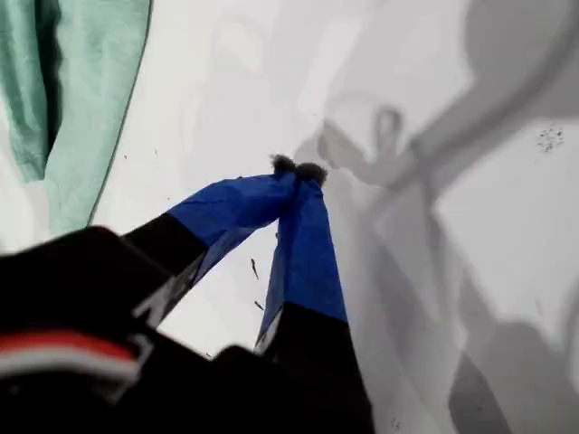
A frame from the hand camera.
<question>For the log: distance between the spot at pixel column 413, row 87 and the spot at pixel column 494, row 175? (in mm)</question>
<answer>34</answer>
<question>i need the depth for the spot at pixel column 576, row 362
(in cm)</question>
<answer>12.0</answer>
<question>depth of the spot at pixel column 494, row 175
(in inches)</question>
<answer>4.8</answer>
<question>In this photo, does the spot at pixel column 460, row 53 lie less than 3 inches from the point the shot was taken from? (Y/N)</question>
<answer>N</answer>
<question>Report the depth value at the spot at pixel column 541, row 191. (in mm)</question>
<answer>115</answer>
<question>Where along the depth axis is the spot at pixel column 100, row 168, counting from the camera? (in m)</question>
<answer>0.281</answer>
